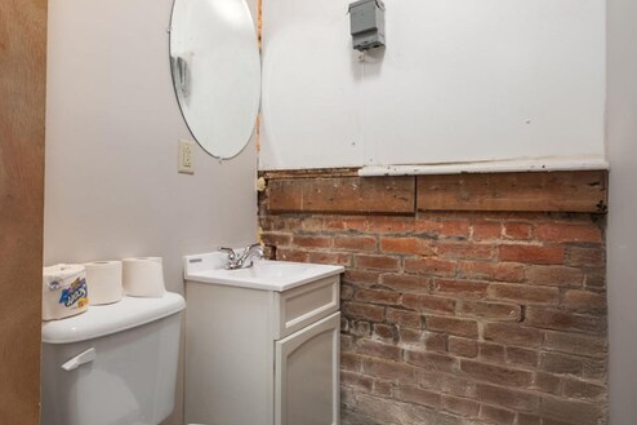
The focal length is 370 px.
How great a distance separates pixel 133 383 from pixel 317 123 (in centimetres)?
128

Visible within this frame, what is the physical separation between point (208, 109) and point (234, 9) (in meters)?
0.52

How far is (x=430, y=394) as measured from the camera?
1.46 m

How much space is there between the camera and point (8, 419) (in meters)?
0.46

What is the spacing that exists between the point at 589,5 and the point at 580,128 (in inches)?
15.8

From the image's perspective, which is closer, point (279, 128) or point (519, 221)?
point (519, 221)

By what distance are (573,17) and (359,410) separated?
5.55ft

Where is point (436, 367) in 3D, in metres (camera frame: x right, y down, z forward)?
(0.47, 0.62, 1.46)

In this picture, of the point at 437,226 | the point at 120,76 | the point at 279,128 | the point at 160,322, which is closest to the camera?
the point at 160,322

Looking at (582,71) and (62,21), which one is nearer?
(62,21)

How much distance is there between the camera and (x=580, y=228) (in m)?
1.29

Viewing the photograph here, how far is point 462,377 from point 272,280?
838 millimetres

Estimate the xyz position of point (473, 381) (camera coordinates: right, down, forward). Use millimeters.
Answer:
(592, 649, 1401)

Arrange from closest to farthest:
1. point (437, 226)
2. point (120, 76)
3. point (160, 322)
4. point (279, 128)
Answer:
point (160, 322), point (120, 76), point (437, 226), point (279, 128)

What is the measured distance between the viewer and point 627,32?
1.09 meters

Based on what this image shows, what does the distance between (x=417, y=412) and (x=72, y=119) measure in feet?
5.30

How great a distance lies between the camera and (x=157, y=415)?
1.00 meters

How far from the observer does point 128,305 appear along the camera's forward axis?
0.98 m

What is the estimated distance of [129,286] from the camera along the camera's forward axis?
109cm

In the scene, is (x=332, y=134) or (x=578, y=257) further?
(x=332, y=134)

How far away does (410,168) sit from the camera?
151cm

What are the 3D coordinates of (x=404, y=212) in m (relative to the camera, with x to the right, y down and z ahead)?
(0.35, 0.00, 1.54)

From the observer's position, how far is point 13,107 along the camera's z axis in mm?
474
